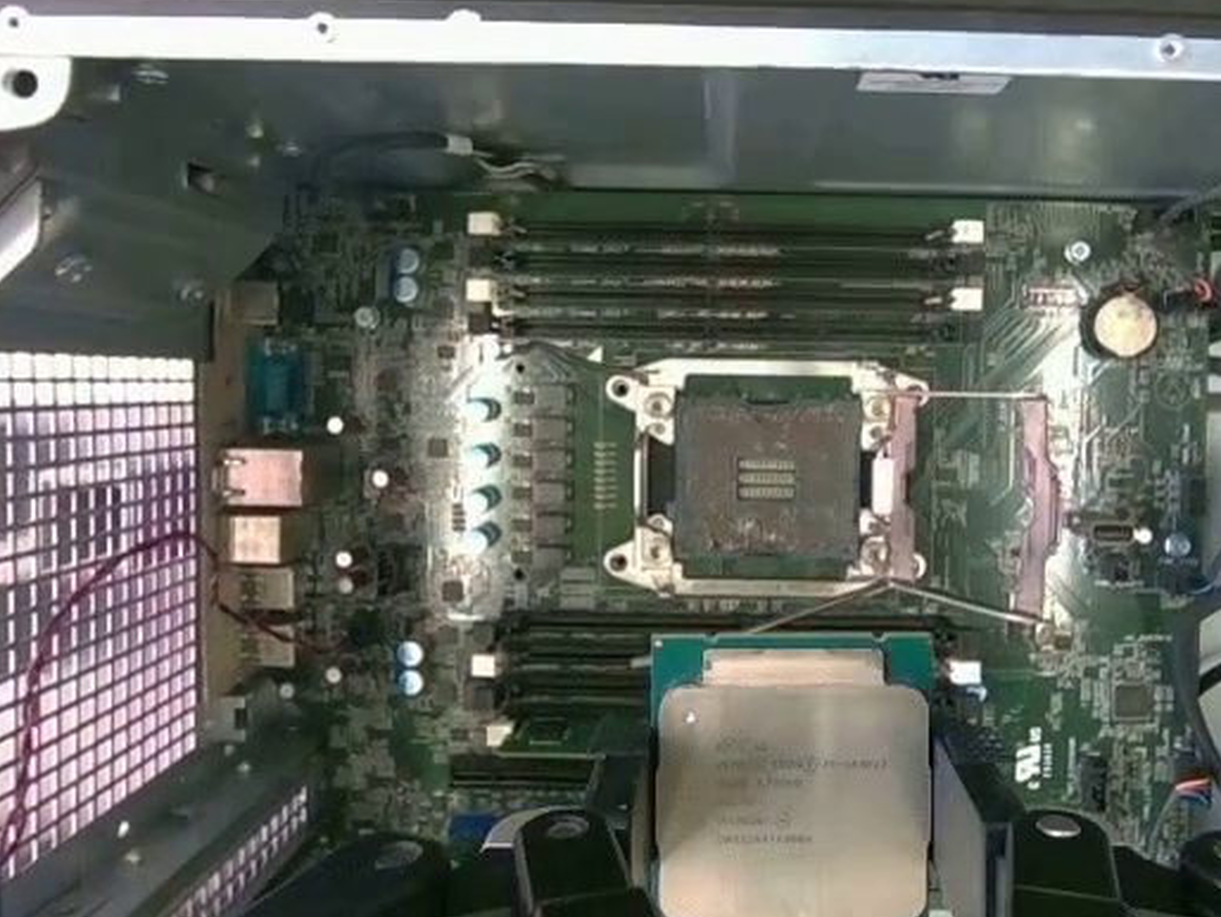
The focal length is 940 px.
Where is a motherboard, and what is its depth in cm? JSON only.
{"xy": [583, 426], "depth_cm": 30.3}
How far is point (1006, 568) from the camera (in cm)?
30.6
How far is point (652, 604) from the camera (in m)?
0.305
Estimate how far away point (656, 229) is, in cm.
30.1
